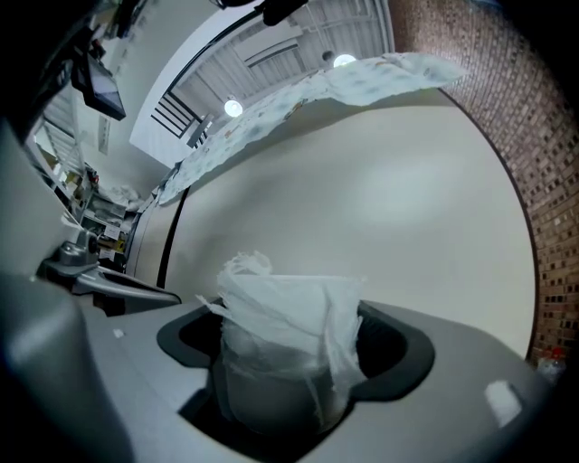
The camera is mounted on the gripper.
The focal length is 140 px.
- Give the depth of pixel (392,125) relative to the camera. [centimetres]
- About 15.1 cm
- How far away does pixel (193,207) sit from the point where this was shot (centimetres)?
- About 39.8 cm
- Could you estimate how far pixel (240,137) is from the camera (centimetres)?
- About 37.1 cm
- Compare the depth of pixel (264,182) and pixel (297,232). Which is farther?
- Pixel (264,182)
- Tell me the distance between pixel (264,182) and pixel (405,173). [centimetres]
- About 21.9 cm
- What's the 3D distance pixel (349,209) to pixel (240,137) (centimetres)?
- About 42.0 cm
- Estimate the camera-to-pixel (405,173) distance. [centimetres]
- About 12.6 cm
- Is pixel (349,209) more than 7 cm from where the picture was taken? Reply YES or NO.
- YES
